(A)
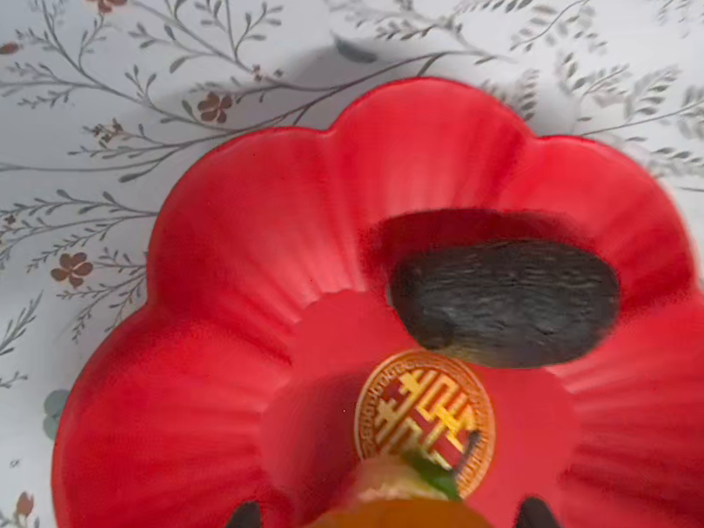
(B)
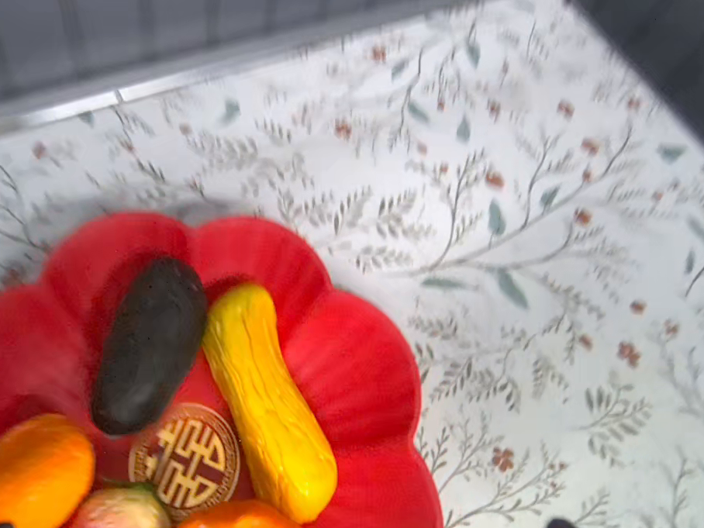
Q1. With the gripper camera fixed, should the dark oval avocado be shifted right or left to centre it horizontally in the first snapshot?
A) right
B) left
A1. B)

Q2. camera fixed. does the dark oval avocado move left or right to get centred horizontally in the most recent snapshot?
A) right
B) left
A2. A)

